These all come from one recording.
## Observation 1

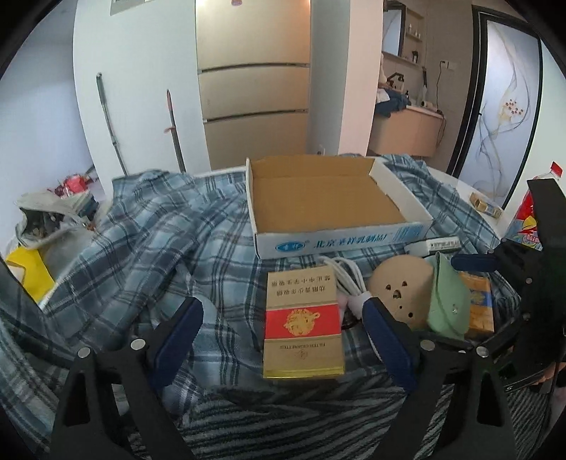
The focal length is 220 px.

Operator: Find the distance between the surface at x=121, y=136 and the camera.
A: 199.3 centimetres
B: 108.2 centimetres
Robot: B: 108.2 centimetres
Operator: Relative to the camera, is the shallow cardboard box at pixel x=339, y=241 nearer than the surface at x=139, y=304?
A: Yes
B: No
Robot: B: No
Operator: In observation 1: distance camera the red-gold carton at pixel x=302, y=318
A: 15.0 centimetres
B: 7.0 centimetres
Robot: A: 15.0 centimetres
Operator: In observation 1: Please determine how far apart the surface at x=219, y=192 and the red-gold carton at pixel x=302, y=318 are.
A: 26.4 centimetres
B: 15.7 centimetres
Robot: A: 26.4 centimetres
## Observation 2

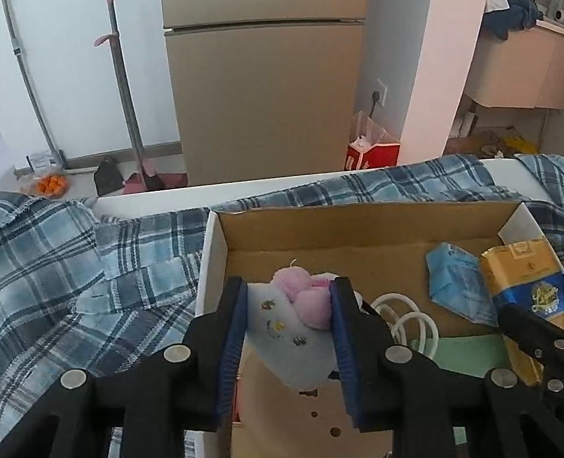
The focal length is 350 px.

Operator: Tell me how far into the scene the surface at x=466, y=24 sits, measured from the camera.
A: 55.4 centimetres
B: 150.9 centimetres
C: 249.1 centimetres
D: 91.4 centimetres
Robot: D: 91.4 centimetres
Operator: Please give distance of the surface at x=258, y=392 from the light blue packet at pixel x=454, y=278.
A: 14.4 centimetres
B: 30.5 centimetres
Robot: A: 14.4 centimetres
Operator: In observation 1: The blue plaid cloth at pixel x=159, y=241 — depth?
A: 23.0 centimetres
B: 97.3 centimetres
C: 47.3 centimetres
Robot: A: 23.0 centimetres
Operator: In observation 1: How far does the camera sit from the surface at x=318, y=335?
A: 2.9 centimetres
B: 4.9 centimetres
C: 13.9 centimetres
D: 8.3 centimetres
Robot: C: 13.9 centimetres
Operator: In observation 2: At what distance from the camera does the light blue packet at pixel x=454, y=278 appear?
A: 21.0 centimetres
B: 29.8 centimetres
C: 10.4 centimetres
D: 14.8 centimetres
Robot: A: 21.0 centimetres
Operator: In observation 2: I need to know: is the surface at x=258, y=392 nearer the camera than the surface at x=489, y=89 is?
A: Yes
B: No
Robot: A: Yes
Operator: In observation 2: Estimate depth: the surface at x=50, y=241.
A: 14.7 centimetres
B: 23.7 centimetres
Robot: B: 23.7 centimetres
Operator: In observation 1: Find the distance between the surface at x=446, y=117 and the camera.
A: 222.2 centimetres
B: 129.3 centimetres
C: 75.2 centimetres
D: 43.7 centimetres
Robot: B: 129.3 centimetres
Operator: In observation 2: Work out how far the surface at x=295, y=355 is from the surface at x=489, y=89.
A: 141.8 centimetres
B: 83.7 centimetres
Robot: A: 141.8 centimetres
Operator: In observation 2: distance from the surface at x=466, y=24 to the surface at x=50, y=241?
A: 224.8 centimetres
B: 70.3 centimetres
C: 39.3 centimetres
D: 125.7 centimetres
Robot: D: 125.7 centimetres
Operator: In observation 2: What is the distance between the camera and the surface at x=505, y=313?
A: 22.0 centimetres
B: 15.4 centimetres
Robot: B: 15.4 centimetres
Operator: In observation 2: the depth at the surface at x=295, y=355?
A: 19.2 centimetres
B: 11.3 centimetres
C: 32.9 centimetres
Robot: B: 11.3 centimetres
